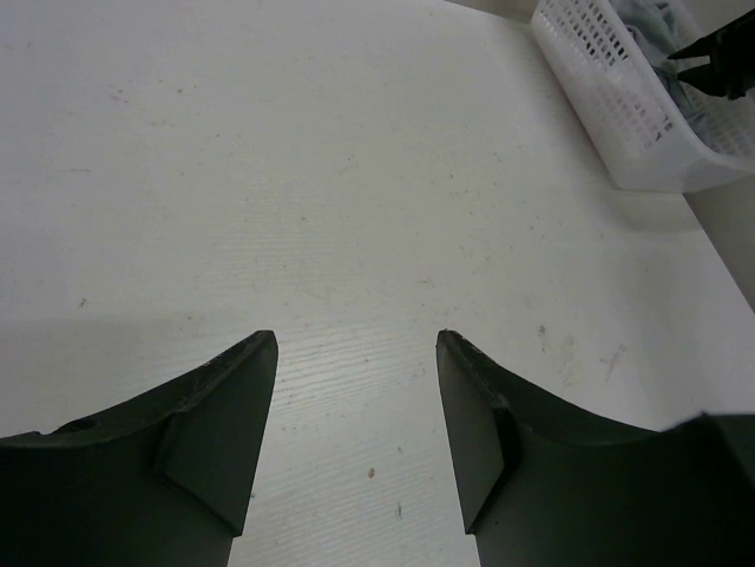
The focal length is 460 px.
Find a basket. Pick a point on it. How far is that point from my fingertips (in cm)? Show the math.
Where the fingertips would meet: at (354, 341), depth: about 14.9 cm
Basket: at (645, 142), depth: about 48.7 cm
Ahead = object depth - fingertip depth = 48.7 - 14.9 = 33.8 cm
Right of the fingertips: about 30.1 cm
Down from the fingertips: about -17.4 cm
Straight-line distance = sqrt(ahead^2 + right^2 + down^2) = sqrt(33.8^2 + 30.1^2 + (-17.4)^2) = 48.5 cm
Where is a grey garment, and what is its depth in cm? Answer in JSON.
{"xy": [649, 20], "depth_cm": 62.1}
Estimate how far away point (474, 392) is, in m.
0.10
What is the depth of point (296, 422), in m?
0.27
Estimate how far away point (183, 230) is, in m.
0.29
